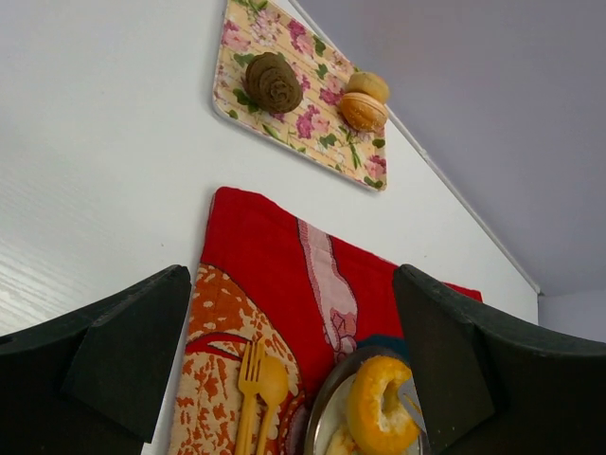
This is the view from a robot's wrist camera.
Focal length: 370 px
Range to point [67, 78]? 12.3 in
Range to the floral tray seen at [312, 128]? 19.9 in
Range to the brown pastry seen at [273, 83]? 16.0 in
Range to the red patterned cloth seen at [256, 247]? 15.1 in
Range to point [465, 354]? 3.4 in
Range to point [413, 181]? 25.8 in
I'm trying to figure out if point [331, 374] or point [526, 346] is closer to the camera. Which? point [526, 346]
